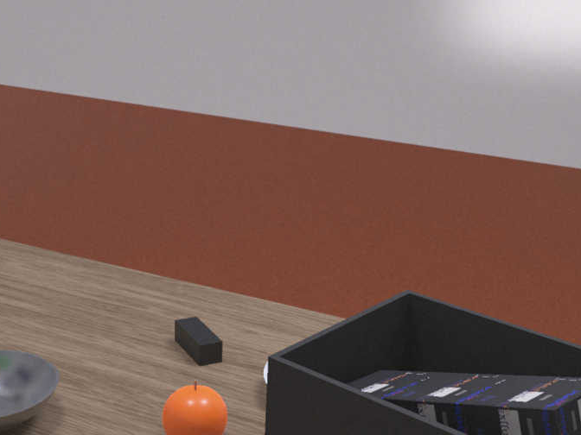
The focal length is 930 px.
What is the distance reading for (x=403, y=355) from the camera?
0.88 m

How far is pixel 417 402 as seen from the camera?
2.278ft

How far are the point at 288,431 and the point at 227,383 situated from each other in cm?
31.7

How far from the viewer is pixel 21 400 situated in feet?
3.17

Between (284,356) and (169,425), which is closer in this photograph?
(284,356)

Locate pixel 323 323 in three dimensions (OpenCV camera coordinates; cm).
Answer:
(4.3, 13.8, 120.5)

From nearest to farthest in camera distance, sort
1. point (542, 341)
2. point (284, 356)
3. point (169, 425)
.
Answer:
point (284, 356) → point (542, 341) → point (169, 425)

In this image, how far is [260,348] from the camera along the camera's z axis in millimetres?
1125

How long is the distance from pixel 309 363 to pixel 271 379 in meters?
0.05

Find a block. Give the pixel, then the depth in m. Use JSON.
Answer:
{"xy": [198, 341], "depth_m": 1.073}

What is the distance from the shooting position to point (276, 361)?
2.356 ft

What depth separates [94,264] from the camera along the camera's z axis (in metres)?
1.37

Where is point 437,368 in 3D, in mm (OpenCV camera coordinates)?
(136, 141, 861)

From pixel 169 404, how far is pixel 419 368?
242 millimetres

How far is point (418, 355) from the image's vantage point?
0.87 meters

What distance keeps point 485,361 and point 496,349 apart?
0.69 inches

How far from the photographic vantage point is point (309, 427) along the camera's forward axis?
710mm
